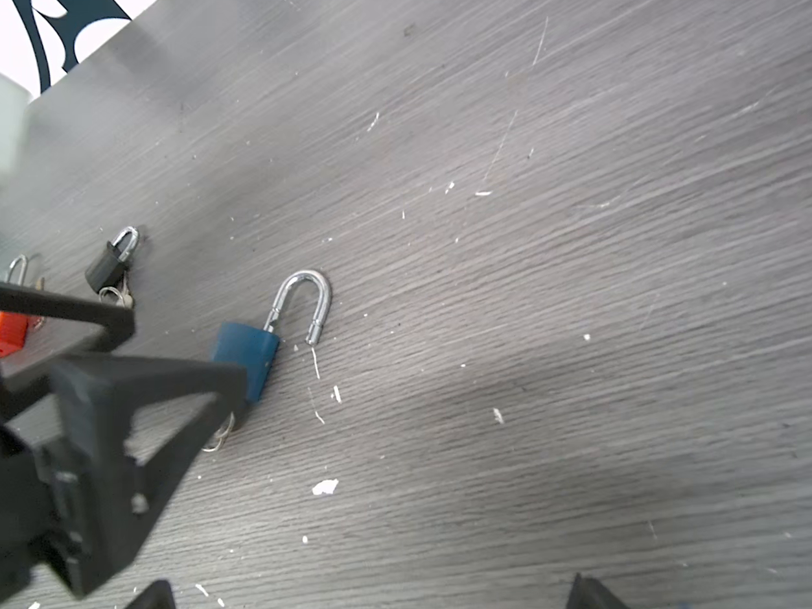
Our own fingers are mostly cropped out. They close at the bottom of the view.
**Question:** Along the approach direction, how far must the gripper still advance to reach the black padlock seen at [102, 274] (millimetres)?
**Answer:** 248 mm.

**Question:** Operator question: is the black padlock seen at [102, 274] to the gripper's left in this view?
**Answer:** Yes.

